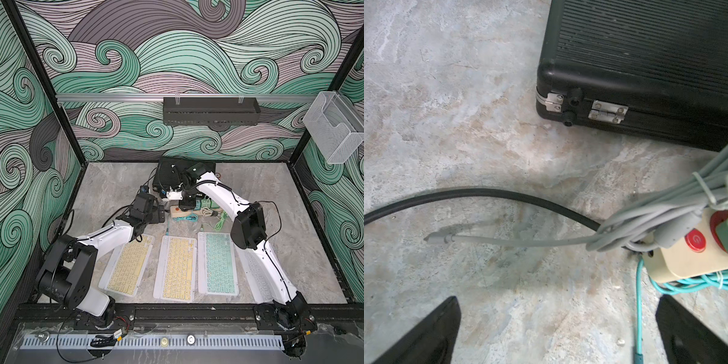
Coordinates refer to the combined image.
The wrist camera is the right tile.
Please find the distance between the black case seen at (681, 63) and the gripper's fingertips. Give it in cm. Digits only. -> 21.3
